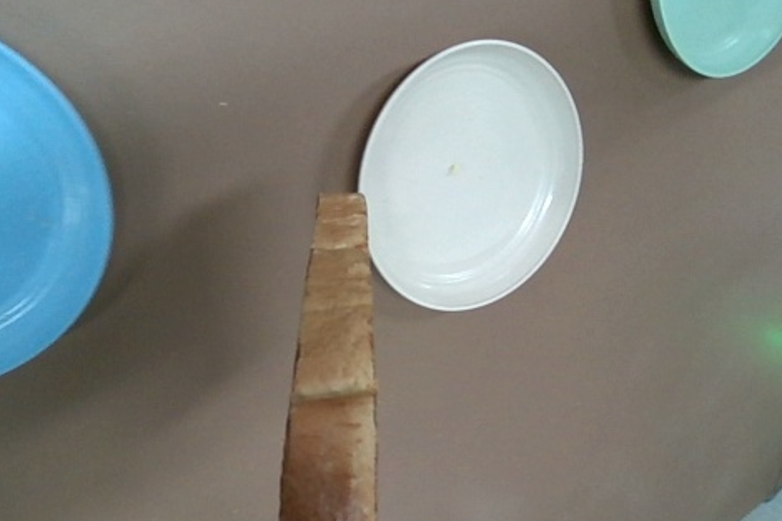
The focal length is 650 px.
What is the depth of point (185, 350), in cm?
43.5
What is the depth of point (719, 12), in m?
0.55
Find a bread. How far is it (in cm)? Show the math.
Position in the image: (330, 431)
Endpoints: (291, 394), (374, 394)
Size in pixels = 374 − 291 = 83 px
Real size ≈ 1.7 cm
Depth = focal length × real size ÷ size in pixels = 650 × 1.7 ÷ 83 = 13.3 cm
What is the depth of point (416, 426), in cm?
56.0
